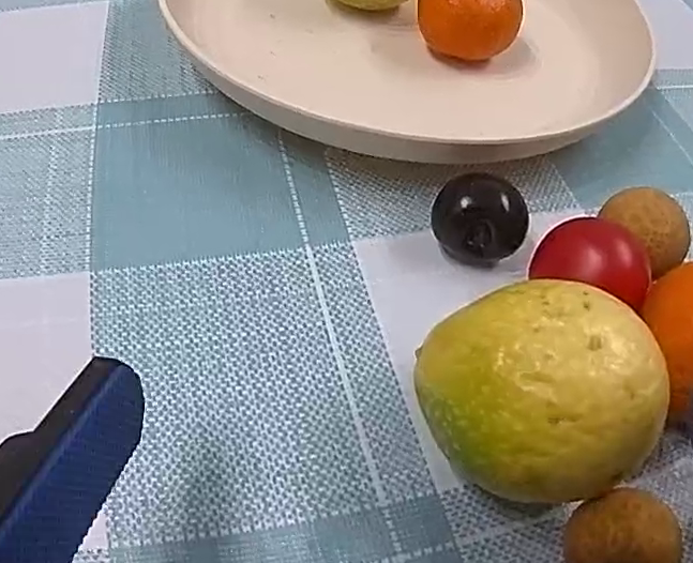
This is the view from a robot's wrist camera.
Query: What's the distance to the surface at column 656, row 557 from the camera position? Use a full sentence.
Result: The range from the camera to the surface at column 656, row 557 is 14.0 centimeters.
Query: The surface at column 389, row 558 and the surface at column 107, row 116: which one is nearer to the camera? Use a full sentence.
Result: Comparing the surface at column 389, row 558 and the surface at column 107, row 116, the smaller distance from the camera belongs to the surface at column 389, row 558.
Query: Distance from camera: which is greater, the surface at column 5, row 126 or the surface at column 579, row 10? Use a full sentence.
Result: Comparing how far the surface at column 5, row 126 and the surface at column 579, row 10 are from the camera, the farther is the surface at column 579, row 10.
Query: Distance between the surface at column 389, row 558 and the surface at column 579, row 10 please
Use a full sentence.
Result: The direct distance between the surface at column 389, row 558 and the surface at column 579, row 10 works out to 29.8 centimeters.
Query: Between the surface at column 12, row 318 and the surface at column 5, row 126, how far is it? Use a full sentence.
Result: The estimated distance from the surface at column 12, row 318 to the surface at column 5, row 126 is 9.9 centimeters.
